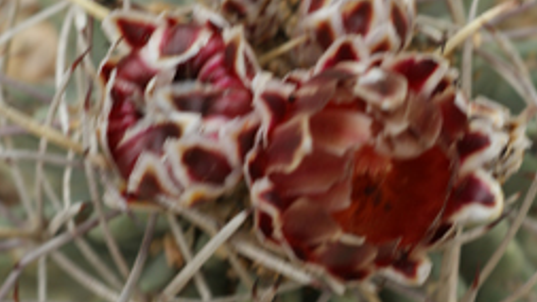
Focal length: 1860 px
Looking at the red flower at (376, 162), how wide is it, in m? Roughly 0.025 metres
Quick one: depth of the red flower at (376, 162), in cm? Roughly 16.6 centimetres
